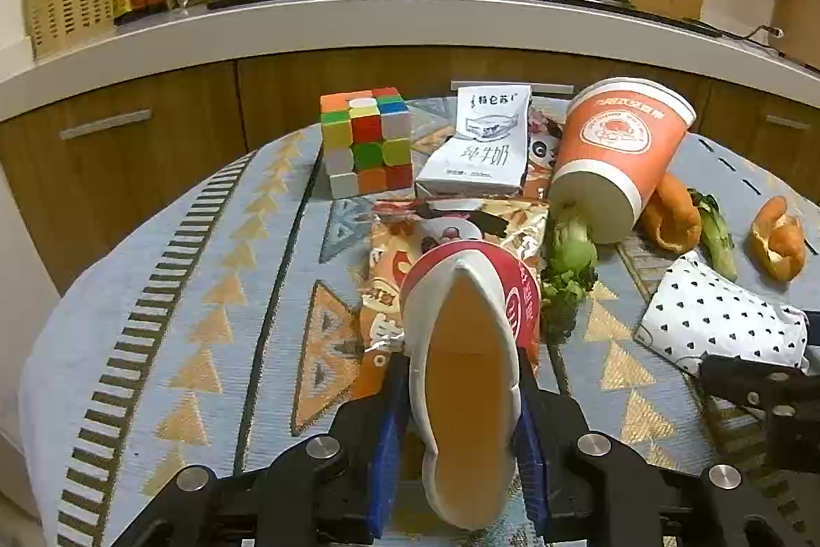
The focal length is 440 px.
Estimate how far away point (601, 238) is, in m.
0.24
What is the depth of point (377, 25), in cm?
37.7
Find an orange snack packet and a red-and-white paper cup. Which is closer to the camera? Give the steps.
Orange snack packet: at (389, 271), depth ≈ 18.5 cm
Red-and-white paper cup: at (461, 356), depth ≈ 9.7 cm
Depths: 9.7 < 18.5
Closer: red-and-white paper cup
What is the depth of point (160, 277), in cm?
21.0
